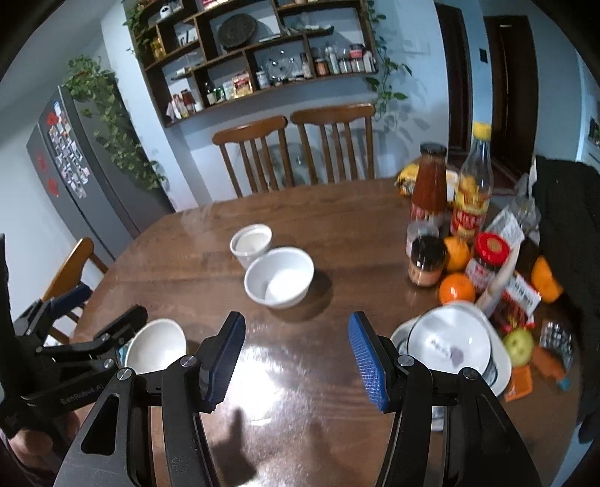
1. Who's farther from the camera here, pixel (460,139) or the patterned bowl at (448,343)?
Pixel (460,139) is farther.
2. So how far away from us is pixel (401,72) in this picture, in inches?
35.0 in, roughly.
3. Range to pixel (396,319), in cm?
31.9 cm or so.
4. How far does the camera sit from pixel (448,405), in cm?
It's about 6.0 cm away.
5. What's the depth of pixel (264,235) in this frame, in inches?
The depth is 17.8 in.
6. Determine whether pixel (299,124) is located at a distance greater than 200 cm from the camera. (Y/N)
N
